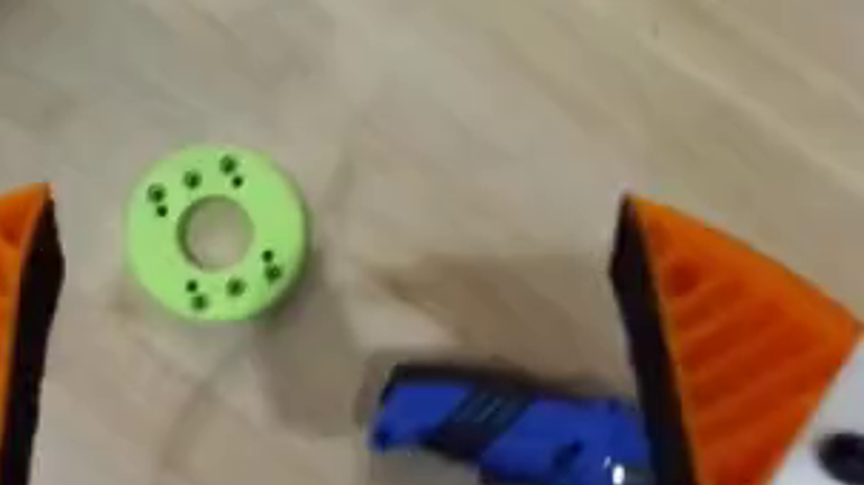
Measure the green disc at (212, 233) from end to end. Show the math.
True size ≈ 8.8 cm
Edges: (126, 233), (306, 233)
Size in the image = 306 - 126 = 180 px
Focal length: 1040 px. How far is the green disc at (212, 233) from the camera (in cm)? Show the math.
Distance from the camera = focal length * true size / size in the image = 1040 * 8.8 / 180 = 50.8 cm
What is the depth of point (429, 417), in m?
0.483
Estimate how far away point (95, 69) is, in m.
0.537
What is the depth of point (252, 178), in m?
0.511
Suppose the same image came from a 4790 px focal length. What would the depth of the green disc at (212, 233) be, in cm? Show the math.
Distance from the camera = focal length * true size / size in the image = 4790 * 8.8 / 180 = 234.2 cm
